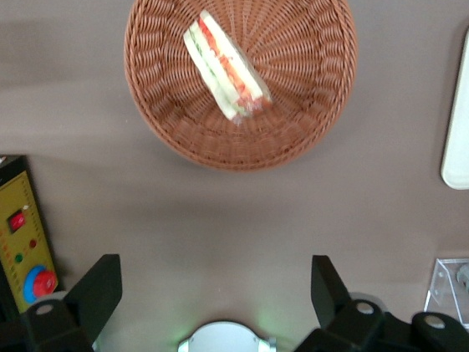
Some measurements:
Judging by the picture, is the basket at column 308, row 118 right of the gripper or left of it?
Right

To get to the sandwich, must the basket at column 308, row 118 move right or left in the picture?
Left

